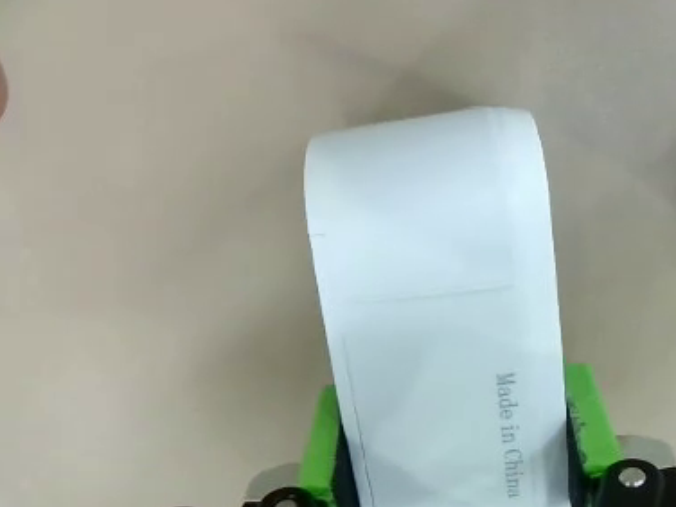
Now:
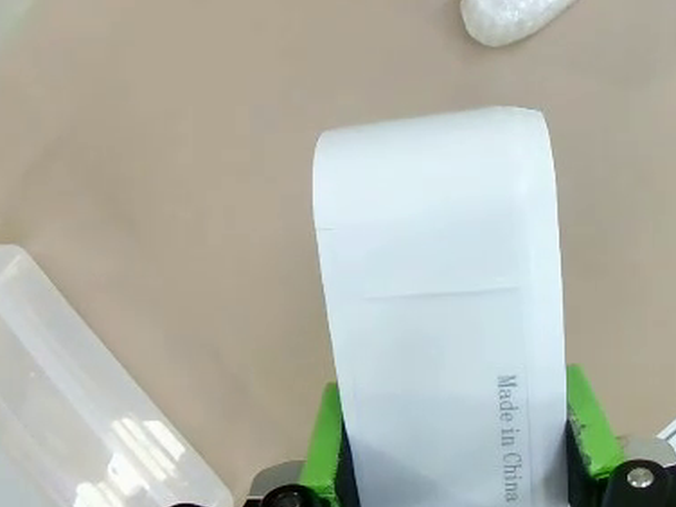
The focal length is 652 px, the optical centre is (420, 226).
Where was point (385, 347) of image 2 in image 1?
moved
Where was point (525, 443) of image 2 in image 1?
moved
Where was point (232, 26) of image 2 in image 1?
[173, 125]
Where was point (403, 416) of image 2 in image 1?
moved
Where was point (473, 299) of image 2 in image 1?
moved
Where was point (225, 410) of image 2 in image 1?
out of view
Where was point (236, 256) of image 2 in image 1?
out of view
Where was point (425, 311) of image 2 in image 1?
moved
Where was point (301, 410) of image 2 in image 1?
out of view
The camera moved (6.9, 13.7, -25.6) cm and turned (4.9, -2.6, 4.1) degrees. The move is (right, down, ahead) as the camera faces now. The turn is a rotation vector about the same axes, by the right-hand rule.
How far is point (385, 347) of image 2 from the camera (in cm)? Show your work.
Same point in image 1: it moved, so can't triangulate
Depth ≈ 12.4 cm
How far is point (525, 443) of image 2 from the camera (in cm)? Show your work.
Same point in image 1: it moved, so can't triangulate
Depth ≈ 12.7 cm
